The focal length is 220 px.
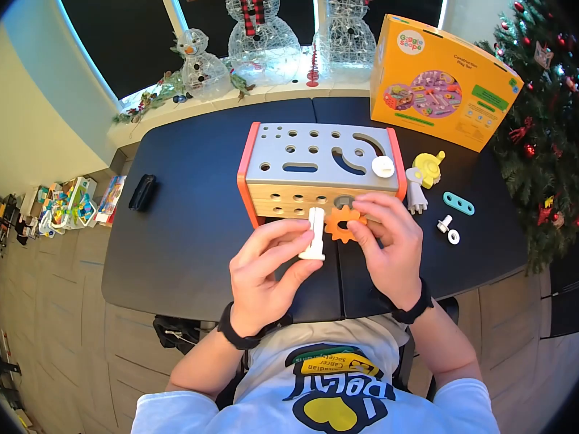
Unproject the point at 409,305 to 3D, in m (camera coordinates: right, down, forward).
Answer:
(0.153, 0.112, 0.237)

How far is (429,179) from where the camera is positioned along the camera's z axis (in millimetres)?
439

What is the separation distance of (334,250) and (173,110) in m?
1.516

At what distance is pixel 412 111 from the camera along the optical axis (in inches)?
19.22

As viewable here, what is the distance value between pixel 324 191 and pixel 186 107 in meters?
1.409

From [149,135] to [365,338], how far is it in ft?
2.977

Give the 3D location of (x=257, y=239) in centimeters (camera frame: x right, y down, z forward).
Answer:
(-3.3, 2.3, 22.6)

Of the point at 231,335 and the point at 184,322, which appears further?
the point at 184,322

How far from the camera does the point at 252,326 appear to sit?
23.8 cm

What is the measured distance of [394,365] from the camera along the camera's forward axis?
0.407 meters

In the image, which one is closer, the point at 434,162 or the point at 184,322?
the point at 434,162

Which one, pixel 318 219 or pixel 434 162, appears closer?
pixel 318 219

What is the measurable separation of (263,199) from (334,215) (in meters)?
0.132

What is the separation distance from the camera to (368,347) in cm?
39.3

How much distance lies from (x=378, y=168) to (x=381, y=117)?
0.358 meters

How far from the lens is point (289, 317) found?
0.299 m

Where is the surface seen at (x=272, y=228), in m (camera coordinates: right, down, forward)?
(-0.017, 0.011, 0.224)

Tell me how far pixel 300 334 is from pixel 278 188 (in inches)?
12.40

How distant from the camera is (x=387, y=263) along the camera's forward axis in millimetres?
234

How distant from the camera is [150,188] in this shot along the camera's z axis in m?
0.526

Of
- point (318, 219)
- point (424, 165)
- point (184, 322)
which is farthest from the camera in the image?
point (184, 322)

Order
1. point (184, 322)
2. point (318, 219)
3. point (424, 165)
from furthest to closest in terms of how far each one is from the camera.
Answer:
point (184, 322) → point (424, 165) → point (318, 219)

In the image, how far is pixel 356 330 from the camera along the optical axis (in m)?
0.431
